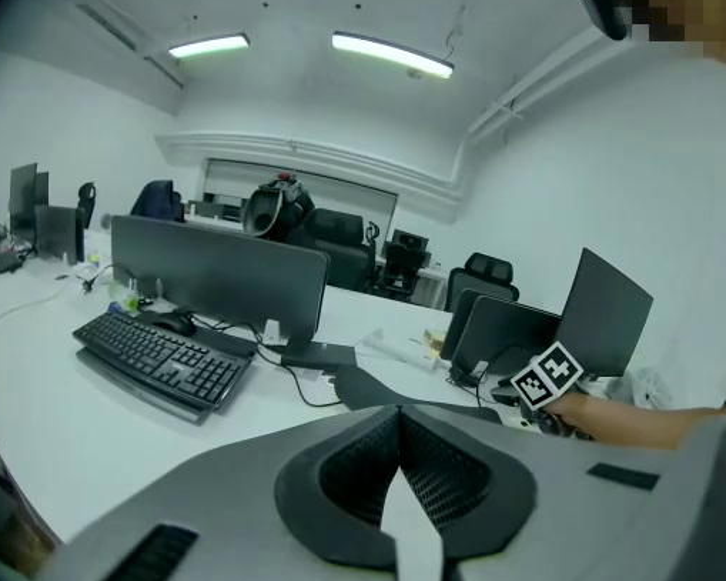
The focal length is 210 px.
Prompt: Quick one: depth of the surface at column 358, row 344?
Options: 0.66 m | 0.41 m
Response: 0.66 m

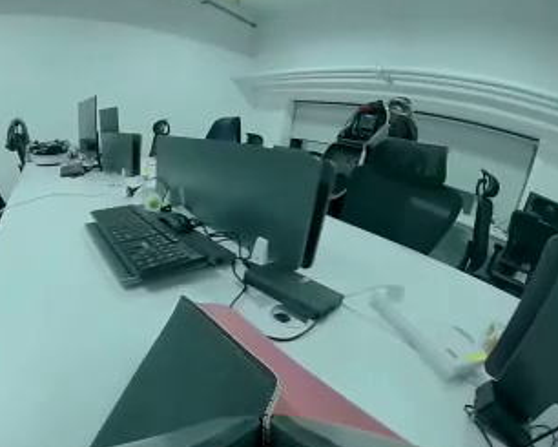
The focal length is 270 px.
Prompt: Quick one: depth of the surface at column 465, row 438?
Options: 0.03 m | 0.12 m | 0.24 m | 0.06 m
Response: 0.24 m

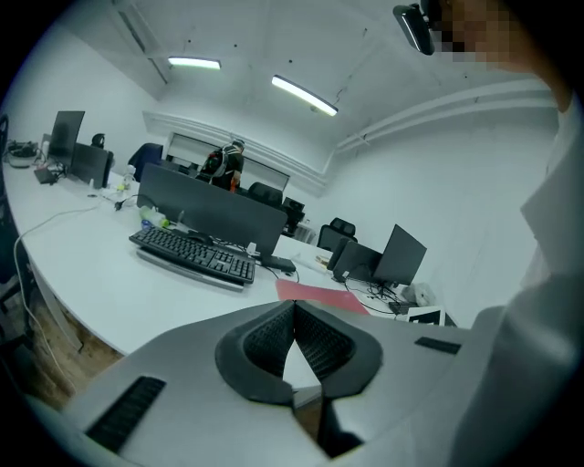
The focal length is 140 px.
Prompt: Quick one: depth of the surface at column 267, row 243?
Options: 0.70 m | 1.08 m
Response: 0.70 m

